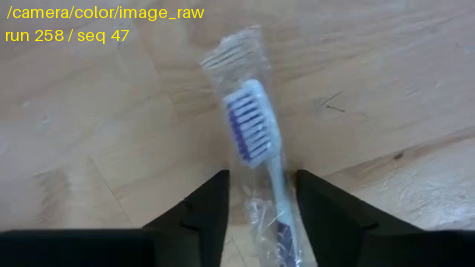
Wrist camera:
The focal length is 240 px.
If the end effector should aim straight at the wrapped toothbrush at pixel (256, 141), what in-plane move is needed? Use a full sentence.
Before approaching the wrapped toothbrush at pixel (256, 141), the arm must first move 0.004 m to the left and 0.022 m up.

